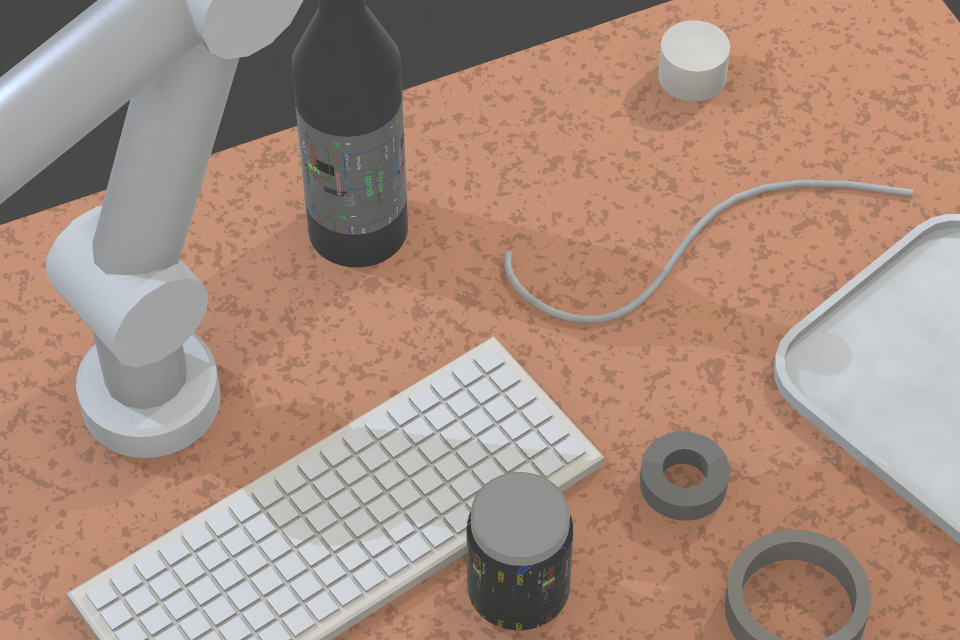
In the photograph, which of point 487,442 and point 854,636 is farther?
point 487,442

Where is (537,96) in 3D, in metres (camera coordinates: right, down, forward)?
(0.046, -0.177, 1.818)

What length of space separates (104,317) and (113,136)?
129.8 centimetres

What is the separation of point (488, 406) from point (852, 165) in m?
0.369

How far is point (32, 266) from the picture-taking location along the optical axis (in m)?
1.719

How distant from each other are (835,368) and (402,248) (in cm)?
33.6

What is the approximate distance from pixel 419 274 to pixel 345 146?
0.486 feet

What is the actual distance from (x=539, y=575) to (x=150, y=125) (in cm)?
37.8

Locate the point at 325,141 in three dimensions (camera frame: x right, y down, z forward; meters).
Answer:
(-0.108, -0.125, 1.606)

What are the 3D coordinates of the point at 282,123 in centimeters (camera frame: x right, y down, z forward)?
(-23.9, -23.8, 276.9)

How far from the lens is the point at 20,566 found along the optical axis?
1567 mm

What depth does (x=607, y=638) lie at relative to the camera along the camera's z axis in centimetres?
153.4

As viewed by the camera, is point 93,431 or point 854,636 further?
point 93,431

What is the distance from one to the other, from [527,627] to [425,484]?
0.420ft

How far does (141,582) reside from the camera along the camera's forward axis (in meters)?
1.540

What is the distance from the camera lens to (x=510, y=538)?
146.4 cm

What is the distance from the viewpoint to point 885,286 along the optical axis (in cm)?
170.3

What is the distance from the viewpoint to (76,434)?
1.631 meters

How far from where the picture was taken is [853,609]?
1.535 metres

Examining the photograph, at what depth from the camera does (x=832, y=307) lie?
1684mm
